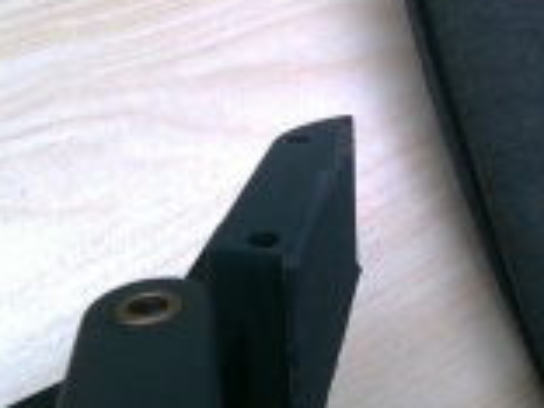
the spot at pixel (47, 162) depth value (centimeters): 17.4
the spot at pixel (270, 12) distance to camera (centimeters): 19.6
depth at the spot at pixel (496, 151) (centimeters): 16.7
